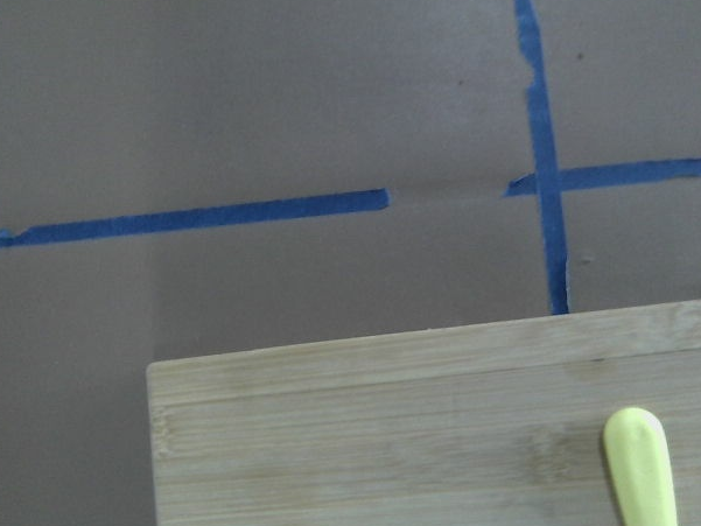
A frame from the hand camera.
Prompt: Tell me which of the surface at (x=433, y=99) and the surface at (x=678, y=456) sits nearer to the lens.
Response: The surface at (x=678, y=456).

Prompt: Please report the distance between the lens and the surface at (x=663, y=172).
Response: About 236 millimeters.

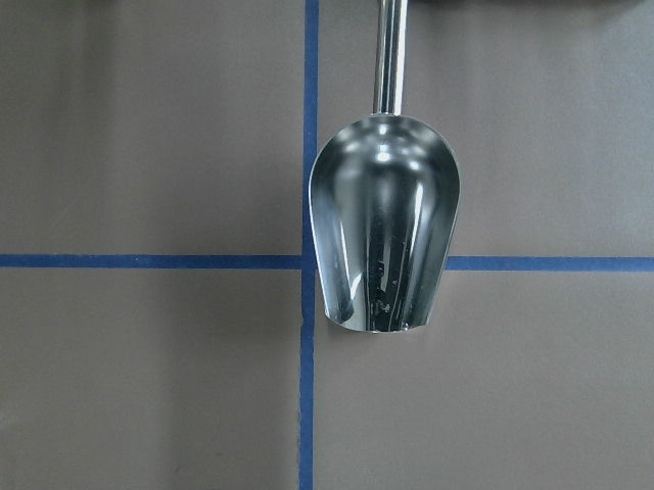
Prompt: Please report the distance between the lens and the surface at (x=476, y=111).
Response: About 344 millimeters.

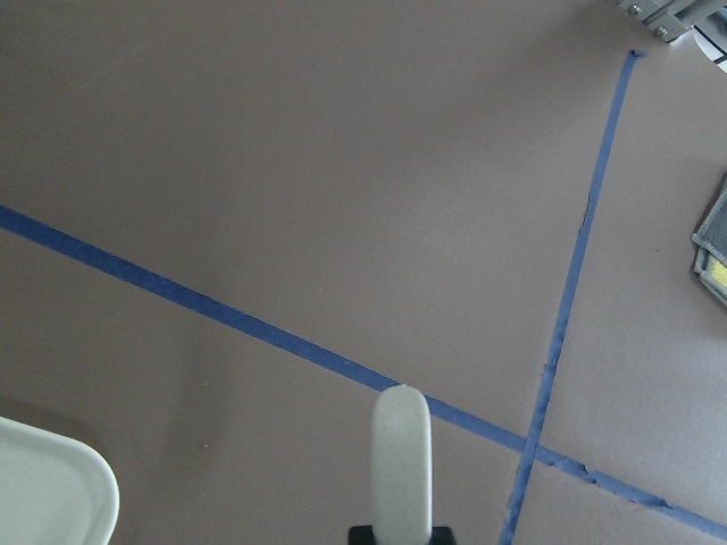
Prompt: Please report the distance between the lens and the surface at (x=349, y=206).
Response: About 325 millimeters.

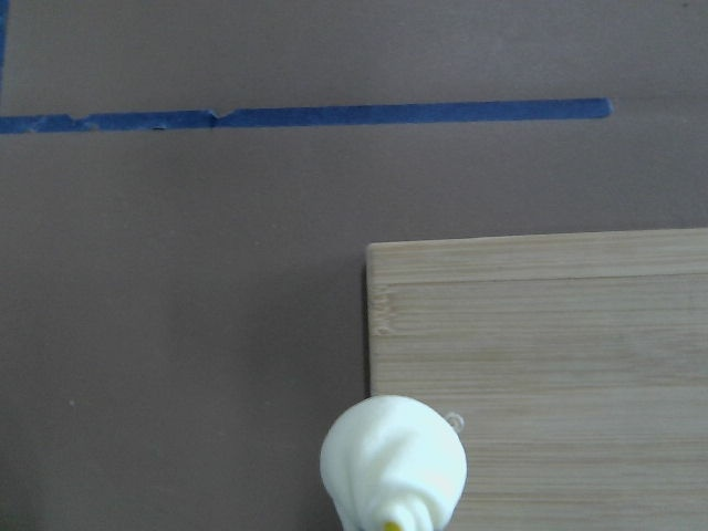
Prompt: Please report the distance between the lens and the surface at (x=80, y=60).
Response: About 280 millimeters.

